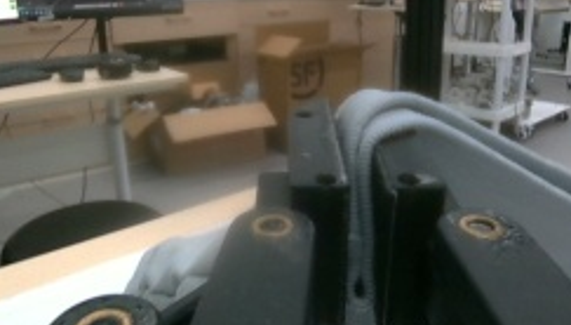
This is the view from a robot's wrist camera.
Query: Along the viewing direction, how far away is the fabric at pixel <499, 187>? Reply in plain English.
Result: 0.13m, roughly.
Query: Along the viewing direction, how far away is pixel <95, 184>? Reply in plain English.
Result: 2.04m, roughly.
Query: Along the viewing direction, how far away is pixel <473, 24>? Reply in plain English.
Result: 3.66m, roughly.
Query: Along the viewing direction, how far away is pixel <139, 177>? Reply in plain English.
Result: 2.42m, roughly.
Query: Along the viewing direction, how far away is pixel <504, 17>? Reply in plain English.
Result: 2.66m, roughly.
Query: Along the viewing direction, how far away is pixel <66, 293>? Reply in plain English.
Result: 0.41m, roughly.
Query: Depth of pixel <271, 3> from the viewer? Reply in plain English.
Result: I'd say 2.91m.
